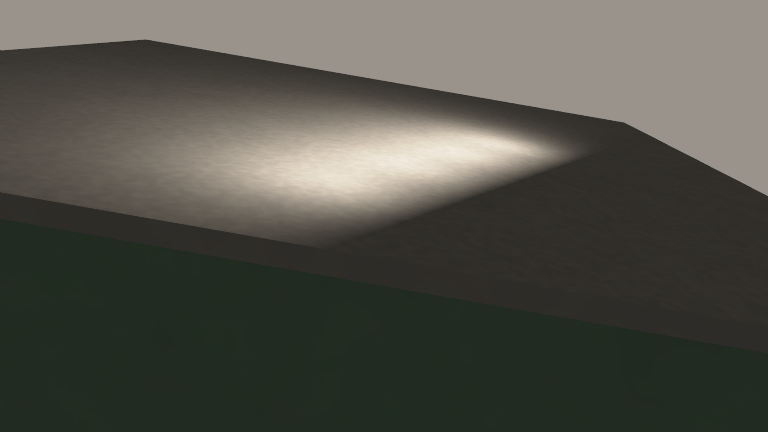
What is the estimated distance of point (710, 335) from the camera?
5.498 feet

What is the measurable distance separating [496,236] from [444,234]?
7.60 inches

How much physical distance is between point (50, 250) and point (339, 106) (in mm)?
2544

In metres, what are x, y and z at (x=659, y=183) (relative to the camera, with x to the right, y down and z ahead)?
(1.530, -0.180, 3.322)

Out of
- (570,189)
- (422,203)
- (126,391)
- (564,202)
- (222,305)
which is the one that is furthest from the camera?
(570,189)

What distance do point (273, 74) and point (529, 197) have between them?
313.0 cm

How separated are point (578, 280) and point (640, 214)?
1.029 m

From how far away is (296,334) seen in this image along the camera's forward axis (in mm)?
1753

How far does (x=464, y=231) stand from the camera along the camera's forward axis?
2.000 metres

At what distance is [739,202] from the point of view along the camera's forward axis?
3.189 m

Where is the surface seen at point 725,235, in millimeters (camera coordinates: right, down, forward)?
(1428, 82, 2502)

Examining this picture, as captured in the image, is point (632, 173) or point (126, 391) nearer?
point (126, 391)

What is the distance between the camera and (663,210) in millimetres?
2740

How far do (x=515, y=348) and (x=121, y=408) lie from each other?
1.230 meters

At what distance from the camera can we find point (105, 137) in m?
2.368

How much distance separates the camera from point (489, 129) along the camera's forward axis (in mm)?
4146

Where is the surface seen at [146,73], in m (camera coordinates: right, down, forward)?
(-1.592, -0.955, 4.010)

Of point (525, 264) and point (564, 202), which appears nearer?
point (525, 264)

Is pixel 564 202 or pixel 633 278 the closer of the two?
pixel 633 278

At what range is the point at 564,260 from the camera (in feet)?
6.210

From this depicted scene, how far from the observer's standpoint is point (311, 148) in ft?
9.054

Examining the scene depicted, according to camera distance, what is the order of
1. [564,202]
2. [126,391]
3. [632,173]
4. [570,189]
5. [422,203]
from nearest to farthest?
[126,391]
[422,203]
[564,202]
[570,189]
[632,173]

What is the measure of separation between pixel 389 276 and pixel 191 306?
588mm
